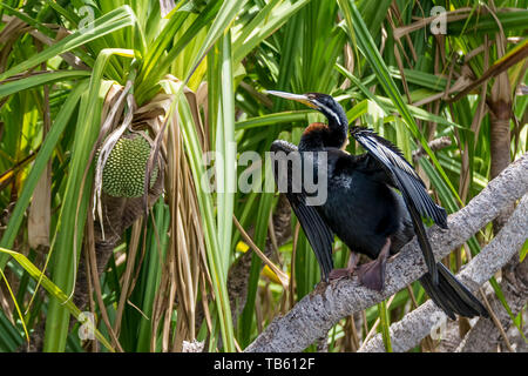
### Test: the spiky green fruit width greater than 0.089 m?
yes

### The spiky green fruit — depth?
From the lens, the spiky green fruit is about 2.71 m away.

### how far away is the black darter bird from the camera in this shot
Along the camera's viewing axis, the black darter bird is 3.11 m out.

